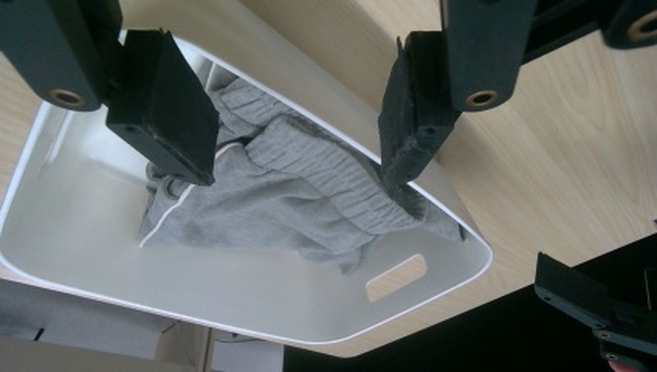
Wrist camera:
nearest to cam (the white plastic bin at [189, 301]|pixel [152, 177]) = pixel [152, 177]
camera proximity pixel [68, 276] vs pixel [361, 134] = pixel [361, 134]
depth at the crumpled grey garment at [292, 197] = 0.25 m
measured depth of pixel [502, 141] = 0.29 m
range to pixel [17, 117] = 0.23 m
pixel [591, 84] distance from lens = 0.25 m
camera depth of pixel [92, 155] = 0.25 m
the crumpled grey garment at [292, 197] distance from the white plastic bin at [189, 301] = 0.12 m
